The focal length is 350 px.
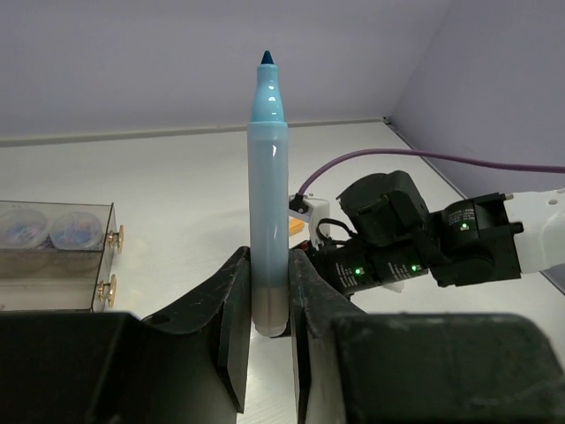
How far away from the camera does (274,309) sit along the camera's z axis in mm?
125

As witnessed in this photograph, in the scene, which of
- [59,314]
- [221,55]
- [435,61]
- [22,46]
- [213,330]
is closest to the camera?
[59,314]

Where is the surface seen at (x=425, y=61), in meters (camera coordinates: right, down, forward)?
(0.376, -0.419, 0.921)

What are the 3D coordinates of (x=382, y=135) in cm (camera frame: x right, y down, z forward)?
(26.6, -22.2, 93.9)

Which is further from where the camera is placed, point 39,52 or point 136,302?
point 39,52

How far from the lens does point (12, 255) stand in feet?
1.33

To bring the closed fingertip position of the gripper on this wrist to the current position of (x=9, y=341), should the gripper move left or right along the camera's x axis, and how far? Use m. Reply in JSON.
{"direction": "left", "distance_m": 0.021}

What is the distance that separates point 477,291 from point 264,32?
637 mm

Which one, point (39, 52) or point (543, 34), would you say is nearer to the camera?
point (39, 52)

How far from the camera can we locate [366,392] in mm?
30

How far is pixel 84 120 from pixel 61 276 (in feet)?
1.13

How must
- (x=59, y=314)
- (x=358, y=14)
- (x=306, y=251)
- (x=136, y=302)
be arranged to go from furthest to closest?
(x=358, y=14) > (x=136, y=302) > (x=306, y=251) > (x=59, y=314)

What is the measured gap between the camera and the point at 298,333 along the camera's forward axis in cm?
3.3

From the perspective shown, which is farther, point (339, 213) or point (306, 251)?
point (339, 213)

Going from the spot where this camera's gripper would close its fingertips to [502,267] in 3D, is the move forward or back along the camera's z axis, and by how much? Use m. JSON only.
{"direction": "forward", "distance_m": 0.159}

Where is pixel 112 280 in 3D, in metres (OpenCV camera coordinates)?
(-0.209, 0.076, 0.415)

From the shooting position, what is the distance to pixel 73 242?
16.90 inches

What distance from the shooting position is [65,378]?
0.102 feet

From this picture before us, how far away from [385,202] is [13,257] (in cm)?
42.9

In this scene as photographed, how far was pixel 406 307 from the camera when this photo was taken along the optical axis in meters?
0.56

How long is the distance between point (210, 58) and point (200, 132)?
148 mm

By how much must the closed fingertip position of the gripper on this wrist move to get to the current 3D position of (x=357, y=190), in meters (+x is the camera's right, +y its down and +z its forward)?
(0.079, -0.043, 0.199)

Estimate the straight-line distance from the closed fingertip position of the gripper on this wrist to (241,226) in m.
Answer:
0.44

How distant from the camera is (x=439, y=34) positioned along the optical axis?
873 mm

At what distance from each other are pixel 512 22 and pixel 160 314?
3.080ft

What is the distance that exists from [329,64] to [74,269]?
67.6 cm

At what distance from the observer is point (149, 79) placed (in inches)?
25.26
